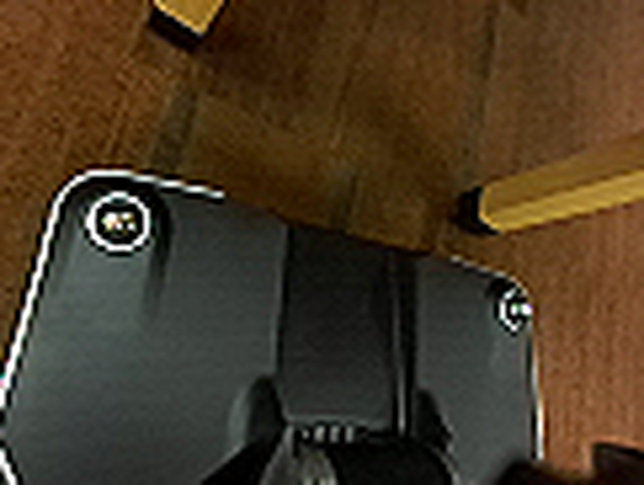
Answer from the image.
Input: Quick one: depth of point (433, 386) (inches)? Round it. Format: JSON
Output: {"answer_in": 24}
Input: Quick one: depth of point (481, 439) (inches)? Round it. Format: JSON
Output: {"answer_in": 25}
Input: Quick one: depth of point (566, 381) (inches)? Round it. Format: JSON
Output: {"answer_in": 47}
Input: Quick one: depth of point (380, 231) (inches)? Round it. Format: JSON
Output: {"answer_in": 38}
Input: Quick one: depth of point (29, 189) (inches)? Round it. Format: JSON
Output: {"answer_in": 28}
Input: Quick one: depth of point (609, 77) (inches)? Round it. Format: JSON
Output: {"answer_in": 59}
